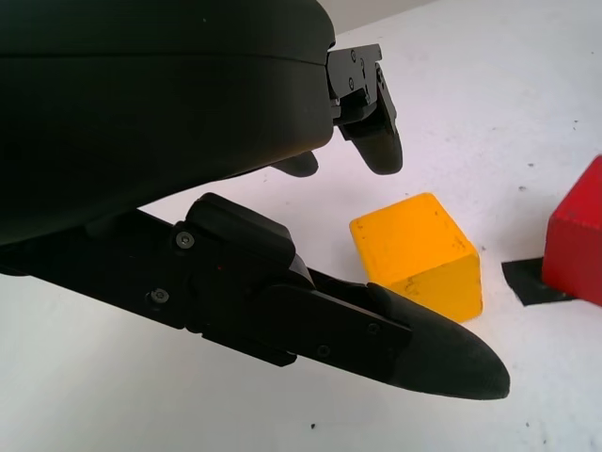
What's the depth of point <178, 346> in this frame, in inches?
~9.1 inches

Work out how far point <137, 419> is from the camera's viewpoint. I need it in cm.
~20.6 centimetres

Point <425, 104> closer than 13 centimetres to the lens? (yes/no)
No

